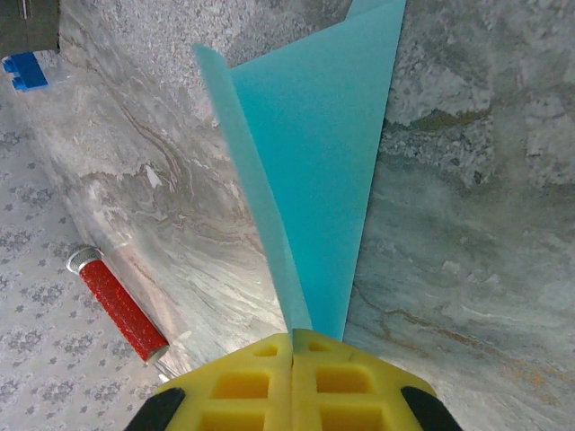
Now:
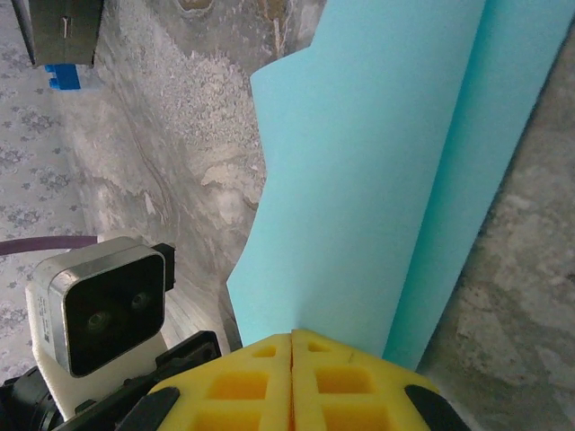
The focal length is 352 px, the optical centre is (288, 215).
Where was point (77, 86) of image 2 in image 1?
[44, 82]
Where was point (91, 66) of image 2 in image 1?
[57, 51]
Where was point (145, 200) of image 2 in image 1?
[148, 174]
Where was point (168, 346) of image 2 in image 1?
[197, 321]
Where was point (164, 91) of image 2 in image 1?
[153, 41]
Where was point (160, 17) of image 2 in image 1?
out of view
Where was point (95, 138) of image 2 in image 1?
[76, 133]
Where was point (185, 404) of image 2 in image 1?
on the gripper
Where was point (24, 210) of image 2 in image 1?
[13, 232]
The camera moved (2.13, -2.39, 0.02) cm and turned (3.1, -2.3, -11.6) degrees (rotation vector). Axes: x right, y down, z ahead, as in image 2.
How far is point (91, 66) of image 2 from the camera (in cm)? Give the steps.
Match in image 1: (57, 51)
Lens distortion: small
Without the rotation = (57, 51) rotated by (-3.1, 2.3, 11.6) degrees = (116, 38)
Shift in y = 38 - 66 = -28 px
Pixels from centre = 38 - 215 = -177 px
Depth = (focal length * move down - pixels from centre * move ahead) / shift = (352 * (-2.39) - (-177) * 0.02) / (-28) = (-841.28 - (-3.54)) / (-28) = -837.74 / (-28) = 29.9 cm
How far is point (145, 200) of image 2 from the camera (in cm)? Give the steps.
Match in image 1: (148, 174)
Lens distortion: small
Without the rotation = (148, 174) rotated by (-3.1, 2.3, 11.6) degrees = (174, 168)
Shift in y = 168 - 200 = -32 px
Pixels from centre = 168 - 215 = -47 px
Depth = (focal length * move down - pixels from centre * move ahead) / shift = (352 * (-2.39) - (-47) * 0.02) / (-32) = (-841.28 - (-0.94)) / (-32) = -840.34 / (-32) = 26.3 cm
